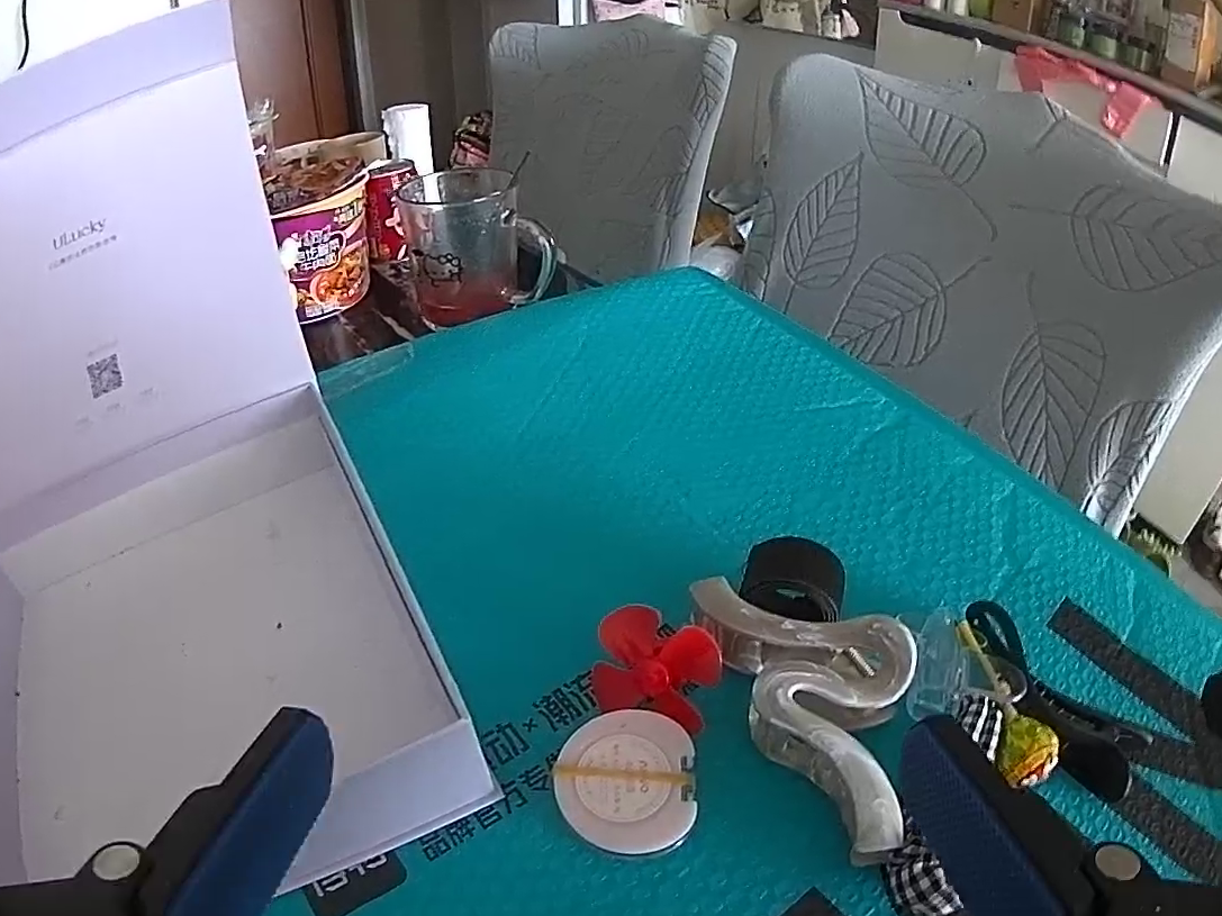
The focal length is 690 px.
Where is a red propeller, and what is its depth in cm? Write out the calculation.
Location: (659, 663)
Edges: (608, 654), (715, 682)
Span in pixels = sqrt((715 - 608)^2 + (682 - 654)^2) = 111 px
Real span ≈ 4.0 cm
Distance from the camera = focal length * real span / span in pixels = 690 * 4.0 / 111 = 24.9 cm
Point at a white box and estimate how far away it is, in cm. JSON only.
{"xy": [178, 567], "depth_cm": 30.6}
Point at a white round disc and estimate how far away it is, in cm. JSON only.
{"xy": [622, 815], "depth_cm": 21.9}
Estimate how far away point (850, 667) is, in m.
0.23
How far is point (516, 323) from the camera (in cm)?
45.1
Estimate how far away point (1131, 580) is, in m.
0.29
